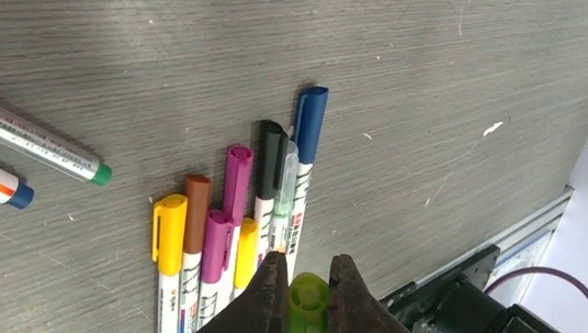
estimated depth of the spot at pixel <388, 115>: 307 millimetres.
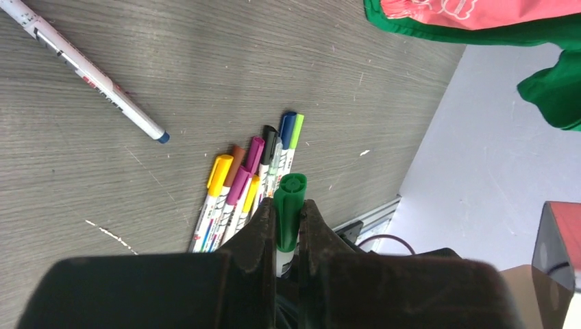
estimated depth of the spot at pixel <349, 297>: 31 millimetres.
